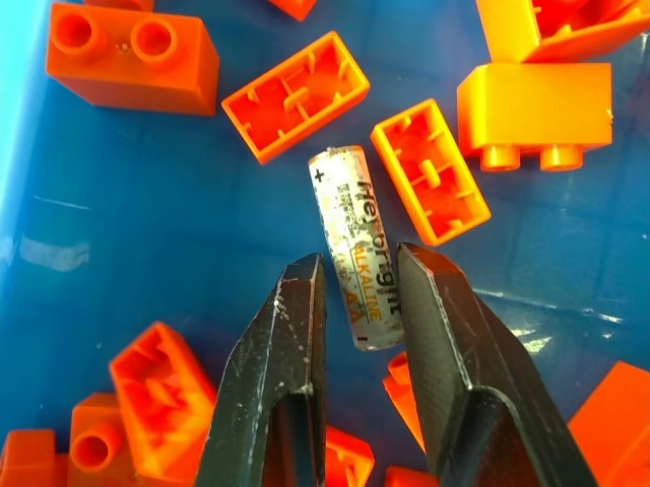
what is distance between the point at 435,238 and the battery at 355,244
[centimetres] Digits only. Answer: 1.9
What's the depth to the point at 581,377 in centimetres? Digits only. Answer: 10.8
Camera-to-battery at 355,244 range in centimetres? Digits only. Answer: 9.8
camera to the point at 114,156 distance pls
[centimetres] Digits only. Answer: 10.0
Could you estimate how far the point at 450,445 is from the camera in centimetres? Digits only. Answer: 6.4
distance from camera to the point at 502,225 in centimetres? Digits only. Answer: 10.8
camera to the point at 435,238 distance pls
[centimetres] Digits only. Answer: 9.6
